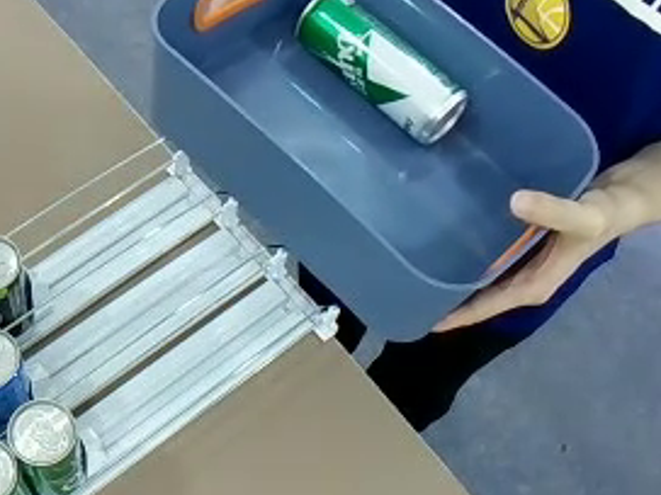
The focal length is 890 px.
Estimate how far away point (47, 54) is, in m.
0.998
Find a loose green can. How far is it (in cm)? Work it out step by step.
Location: (380, 64)
Edges: (357, 92), (400, 42)
Size in pixels = √((400 − 357)² + (92 − 42)²) = 66 px
Actual size ≈ 5.2 cm
Distance = focal length × actual size ÷ size in pixels = 890 × 5.2 ÷ 66 = 70.1 cm
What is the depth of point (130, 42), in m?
2.154
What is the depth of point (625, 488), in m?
1.660
